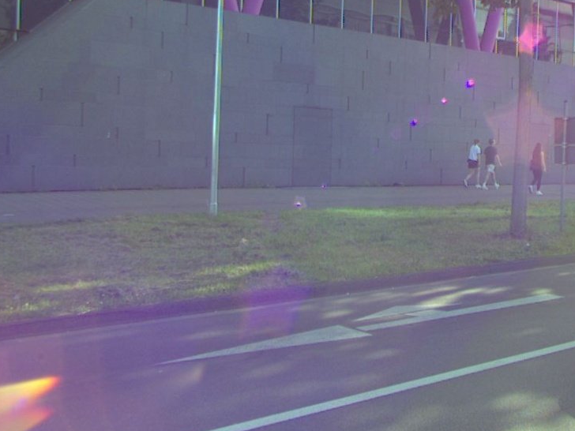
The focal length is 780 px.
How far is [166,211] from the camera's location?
49.7 ft

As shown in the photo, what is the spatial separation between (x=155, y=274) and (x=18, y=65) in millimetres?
11675

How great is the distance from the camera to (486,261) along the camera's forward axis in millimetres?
10377

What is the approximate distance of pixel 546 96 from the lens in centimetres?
3106

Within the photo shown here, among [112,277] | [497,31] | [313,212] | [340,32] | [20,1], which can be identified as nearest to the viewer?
[112,277]

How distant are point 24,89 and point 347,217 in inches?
344

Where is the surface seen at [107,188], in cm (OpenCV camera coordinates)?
(-455, -69, 2043)

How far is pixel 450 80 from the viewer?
90.8 feet

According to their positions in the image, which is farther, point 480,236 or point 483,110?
point 483,110

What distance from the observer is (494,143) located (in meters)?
26.8

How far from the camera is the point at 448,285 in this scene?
922 cm

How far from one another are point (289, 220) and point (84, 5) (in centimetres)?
879

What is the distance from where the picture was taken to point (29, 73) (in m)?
19.1

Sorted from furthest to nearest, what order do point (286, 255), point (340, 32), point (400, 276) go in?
point (340, 32)
point (286, 255)
point (400, 276)

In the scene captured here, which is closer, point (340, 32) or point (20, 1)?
point (20, 1)

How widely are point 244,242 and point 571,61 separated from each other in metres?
24.8

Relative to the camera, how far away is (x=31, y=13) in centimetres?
2126

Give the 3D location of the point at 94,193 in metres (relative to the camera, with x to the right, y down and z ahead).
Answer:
(-4.61, -0.54, 19.27)

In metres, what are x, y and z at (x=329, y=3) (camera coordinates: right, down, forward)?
(1.46, -7.01, 26.53)

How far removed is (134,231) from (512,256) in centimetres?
584

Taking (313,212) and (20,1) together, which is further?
(20,1)

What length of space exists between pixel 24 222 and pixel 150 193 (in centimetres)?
664

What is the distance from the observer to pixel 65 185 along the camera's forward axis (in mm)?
19839
